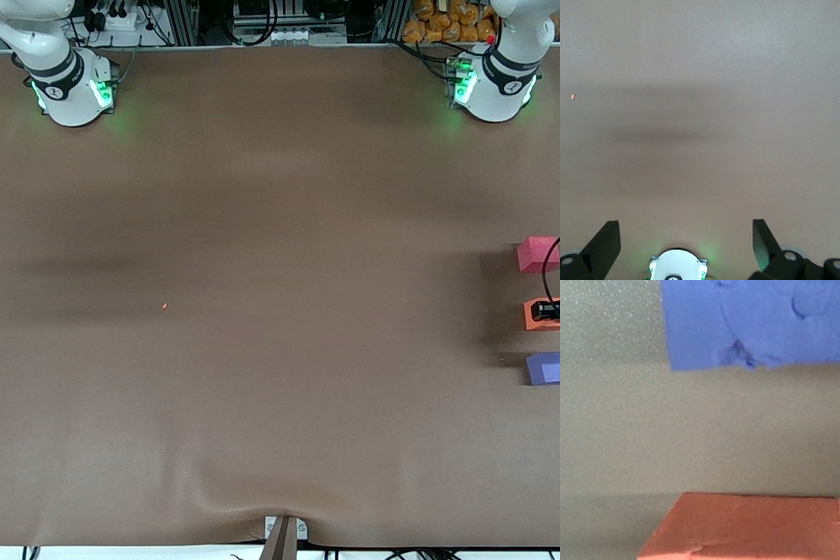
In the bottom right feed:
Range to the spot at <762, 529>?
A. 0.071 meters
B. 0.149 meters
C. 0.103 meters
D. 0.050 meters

B.

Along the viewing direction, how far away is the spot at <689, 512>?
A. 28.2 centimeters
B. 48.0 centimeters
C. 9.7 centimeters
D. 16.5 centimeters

D.

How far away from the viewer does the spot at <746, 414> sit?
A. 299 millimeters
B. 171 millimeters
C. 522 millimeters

B.

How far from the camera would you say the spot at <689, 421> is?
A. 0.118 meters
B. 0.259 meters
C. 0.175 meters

C.

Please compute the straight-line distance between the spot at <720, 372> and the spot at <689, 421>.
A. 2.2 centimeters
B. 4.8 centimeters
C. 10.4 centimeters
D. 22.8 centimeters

A.

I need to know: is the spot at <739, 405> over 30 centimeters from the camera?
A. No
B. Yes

A.

